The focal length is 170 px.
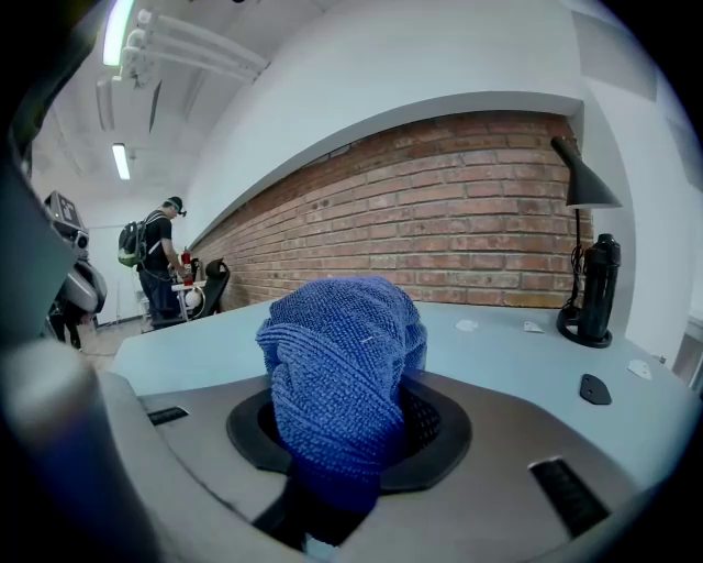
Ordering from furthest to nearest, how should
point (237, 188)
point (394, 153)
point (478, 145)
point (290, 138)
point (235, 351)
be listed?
point (237, 188), point (290, 138), point (394, 153), point (478, 145), point (235, 351)

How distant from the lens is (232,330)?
0.392 metres

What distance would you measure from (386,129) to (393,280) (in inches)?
23.01

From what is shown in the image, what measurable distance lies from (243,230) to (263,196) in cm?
40.8

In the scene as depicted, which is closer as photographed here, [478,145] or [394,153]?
[478,145]

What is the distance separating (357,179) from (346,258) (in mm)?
343

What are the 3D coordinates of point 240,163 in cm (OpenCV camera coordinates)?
(-82.5, -85.9, 93.4)

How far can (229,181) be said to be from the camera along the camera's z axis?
1.064 metres

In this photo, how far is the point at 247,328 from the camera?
40.8 cm

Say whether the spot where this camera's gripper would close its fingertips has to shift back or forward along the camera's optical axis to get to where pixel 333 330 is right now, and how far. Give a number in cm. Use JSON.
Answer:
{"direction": "back", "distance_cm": 3.5}

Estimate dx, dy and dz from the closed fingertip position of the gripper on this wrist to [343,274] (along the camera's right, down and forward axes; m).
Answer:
(-0.033, -0.079, 0.635)

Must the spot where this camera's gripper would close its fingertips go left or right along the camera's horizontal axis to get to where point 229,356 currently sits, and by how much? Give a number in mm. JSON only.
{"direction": "left", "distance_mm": 238}

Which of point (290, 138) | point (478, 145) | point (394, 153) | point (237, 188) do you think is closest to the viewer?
point (478, 145)

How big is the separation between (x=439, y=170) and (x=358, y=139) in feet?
1.140

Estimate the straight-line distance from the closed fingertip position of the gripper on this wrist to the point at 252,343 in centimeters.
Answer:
32.3

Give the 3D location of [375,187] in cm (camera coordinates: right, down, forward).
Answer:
(9.0, -36.5, 60.2)

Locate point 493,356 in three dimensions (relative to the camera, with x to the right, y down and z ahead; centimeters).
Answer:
(24.3, 13.2, 21.9)

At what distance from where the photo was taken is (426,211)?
1.704ft

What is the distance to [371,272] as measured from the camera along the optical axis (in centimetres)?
66.4

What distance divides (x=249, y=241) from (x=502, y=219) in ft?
4.968

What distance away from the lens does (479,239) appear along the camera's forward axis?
1.457 ft

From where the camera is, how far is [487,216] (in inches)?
16.48

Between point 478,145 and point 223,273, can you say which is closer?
point 478,145

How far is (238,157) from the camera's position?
3.079ft

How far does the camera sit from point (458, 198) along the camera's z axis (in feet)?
1.497

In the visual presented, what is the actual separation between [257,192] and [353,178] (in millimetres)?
763

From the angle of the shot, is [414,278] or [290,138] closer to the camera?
[414,278]
